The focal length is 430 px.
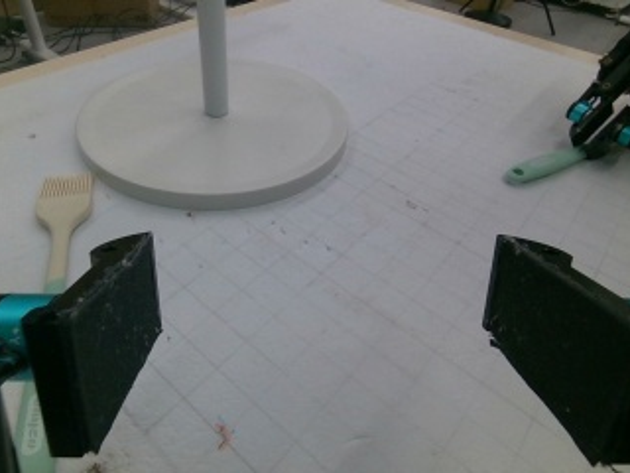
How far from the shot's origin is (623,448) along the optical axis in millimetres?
70

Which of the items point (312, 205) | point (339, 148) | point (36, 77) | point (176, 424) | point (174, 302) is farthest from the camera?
point (36, 77)

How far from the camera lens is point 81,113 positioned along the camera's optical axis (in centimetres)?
31.3

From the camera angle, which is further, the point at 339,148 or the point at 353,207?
the point at 339,148

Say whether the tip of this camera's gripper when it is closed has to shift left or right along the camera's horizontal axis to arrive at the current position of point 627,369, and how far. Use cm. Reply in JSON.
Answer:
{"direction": "right", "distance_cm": 4.6}

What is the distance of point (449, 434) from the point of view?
18.5 cm

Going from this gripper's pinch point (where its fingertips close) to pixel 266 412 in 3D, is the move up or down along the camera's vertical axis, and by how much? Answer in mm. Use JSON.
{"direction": "down", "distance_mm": 68}

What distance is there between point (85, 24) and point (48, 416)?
2.47 m

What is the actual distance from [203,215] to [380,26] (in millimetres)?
406

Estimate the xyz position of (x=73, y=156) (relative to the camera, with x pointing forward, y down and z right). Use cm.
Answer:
(29.1, -5.7, -17.3)

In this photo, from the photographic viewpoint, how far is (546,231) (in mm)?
289

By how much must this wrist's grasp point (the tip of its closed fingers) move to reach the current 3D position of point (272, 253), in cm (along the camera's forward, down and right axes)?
(13.3, 0.2, -2.5)

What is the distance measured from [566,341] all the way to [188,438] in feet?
0.48

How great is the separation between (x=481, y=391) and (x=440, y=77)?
0.34 m

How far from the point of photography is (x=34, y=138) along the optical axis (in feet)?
0.99

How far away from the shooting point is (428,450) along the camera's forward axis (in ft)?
0.59

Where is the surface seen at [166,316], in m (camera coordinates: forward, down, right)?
(0.208, 0.040, -0.074)

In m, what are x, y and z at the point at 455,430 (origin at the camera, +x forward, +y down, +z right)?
(0.187, 0.083, 0.060)

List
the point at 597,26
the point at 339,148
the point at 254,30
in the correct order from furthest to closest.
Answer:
1. the point at 597,26
2. the point at 254,30
3. the point at 339,148

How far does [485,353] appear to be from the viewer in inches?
8.52

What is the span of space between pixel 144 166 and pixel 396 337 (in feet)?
0.62

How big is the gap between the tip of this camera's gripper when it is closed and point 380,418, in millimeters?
105

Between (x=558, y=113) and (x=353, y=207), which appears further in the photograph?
(x=558, y=113)

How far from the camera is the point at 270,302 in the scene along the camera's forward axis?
22.2 cm

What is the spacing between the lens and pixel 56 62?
39.3 centimetres

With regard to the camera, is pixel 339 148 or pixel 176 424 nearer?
pixel 176 424

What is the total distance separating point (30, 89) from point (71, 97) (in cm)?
4.2
